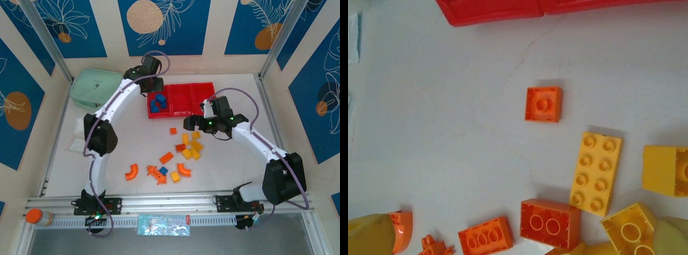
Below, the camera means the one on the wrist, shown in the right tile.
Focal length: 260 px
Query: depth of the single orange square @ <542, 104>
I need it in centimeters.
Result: 24.2 cm.
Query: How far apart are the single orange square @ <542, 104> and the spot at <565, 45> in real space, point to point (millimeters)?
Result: 58 mm.
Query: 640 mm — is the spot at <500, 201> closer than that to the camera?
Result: Yes.
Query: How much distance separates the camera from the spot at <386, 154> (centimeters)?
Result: 40.9 cm.
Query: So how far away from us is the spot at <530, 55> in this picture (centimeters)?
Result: 26.3 cm.
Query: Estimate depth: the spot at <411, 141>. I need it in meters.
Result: 0.372 m.
